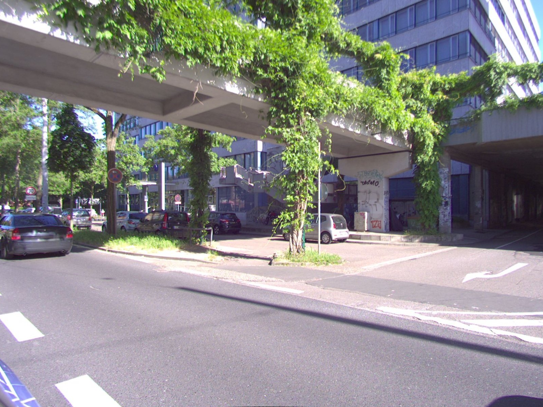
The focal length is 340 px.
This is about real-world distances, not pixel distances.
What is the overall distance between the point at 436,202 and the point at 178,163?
22.3 meters

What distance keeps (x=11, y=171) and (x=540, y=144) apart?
41766 millimetres

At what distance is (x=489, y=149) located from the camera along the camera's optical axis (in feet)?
63.9

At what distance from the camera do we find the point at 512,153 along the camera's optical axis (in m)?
21.0

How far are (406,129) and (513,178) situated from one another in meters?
26.2

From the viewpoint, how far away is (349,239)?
59.9 ft

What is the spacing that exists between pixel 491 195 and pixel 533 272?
21500 mm

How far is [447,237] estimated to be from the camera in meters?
17.4

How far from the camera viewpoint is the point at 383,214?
1892 centimetres

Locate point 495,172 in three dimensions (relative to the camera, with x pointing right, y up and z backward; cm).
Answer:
(1884, 256, -2857)

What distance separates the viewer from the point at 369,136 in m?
14.8

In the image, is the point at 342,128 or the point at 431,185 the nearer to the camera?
the point at 342,128

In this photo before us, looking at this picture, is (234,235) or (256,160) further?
(256,160)

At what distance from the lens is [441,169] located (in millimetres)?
18909

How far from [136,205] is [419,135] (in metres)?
59.5

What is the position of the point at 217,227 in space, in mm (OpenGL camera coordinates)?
(-3540, -1493, -21997)

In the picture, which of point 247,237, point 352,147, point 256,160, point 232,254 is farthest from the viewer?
point 256,160

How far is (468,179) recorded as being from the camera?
27.2 meters

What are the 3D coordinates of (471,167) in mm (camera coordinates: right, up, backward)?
(16132, 2873, -27451)

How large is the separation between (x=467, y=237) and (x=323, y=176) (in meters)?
14.9

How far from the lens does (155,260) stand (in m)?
10.7

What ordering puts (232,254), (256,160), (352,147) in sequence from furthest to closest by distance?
(256,160), (352,147), (232,254)

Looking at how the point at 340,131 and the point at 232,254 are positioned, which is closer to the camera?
the point at 232,254
